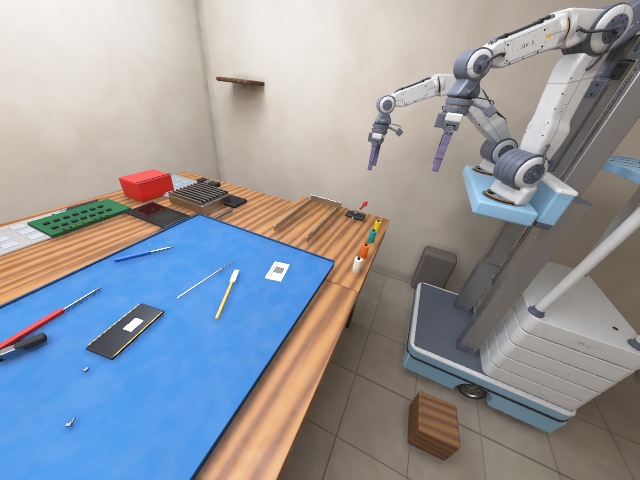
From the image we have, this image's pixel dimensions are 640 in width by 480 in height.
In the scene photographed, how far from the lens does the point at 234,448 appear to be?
0.428 m

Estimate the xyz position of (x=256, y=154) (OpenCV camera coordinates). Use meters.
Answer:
(-0.538, -0.724, 2.002)

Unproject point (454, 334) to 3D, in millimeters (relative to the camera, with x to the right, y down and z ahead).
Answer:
(721, 507, 1268)

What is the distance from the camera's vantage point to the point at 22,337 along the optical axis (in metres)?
0.527

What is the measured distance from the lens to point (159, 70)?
5.056 ft

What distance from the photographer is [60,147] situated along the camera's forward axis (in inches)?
48.49

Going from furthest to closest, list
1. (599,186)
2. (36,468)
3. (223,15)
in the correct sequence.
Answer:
(223,15), (599,186), (36,468)

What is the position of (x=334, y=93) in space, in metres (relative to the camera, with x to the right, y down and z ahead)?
(0.094, -0.953, 1.538)

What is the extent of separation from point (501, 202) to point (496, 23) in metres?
0.997

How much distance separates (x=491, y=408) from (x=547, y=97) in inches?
53.77

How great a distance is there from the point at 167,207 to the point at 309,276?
2.622ft

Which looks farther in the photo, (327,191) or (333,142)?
(327,191)

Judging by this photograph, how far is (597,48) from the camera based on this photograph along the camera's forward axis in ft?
1.823

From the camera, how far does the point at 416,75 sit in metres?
1.325

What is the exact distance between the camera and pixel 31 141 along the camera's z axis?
113.6cm

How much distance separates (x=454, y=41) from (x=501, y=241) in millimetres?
1033

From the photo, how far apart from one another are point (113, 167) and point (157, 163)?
281mm

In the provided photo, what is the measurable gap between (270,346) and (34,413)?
42.1 centimetres

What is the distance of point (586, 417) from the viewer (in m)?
1.193

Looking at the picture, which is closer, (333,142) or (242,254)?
(242,254)

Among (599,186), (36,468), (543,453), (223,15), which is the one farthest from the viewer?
(223,15)

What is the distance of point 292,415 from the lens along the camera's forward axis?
480mm

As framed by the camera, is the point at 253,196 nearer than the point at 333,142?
Yes
